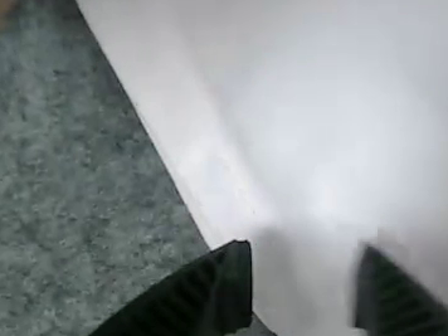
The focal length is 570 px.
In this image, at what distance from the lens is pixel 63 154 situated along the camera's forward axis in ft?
0.430

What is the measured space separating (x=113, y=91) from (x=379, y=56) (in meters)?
0.059

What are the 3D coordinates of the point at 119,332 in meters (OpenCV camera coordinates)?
(-0.018, 0.028, 0.100)

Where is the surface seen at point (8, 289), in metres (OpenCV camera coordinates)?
(-0.052, 0.029, 0.144)

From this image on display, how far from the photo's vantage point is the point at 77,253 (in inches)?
5.57

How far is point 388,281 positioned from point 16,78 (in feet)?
0.288

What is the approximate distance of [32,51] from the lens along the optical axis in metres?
0.124

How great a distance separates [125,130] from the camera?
0.130 metres

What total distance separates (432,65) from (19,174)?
0.312ft

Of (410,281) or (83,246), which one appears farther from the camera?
(83,246)

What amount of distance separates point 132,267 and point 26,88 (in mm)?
49

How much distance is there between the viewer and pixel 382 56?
0.123 metres

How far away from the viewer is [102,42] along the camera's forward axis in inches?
4.85

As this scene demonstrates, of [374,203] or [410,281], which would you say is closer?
[410,281]

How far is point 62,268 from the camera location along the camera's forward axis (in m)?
0.143

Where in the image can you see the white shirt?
[404,53]

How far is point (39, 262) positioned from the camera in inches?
5.58
